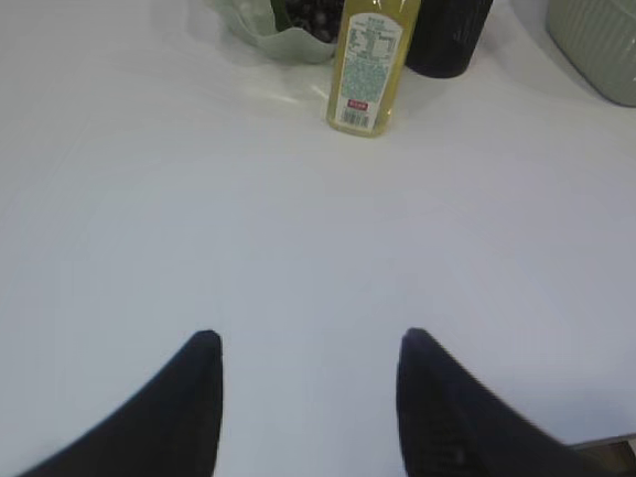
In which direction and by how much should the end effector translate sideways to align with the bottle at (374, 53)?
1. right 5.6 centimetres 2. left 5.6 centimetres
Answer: 1
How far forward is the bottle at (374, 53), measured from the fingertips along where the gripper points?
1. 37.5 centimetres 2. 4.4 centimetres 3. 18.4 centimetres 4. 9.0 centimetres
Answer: 1
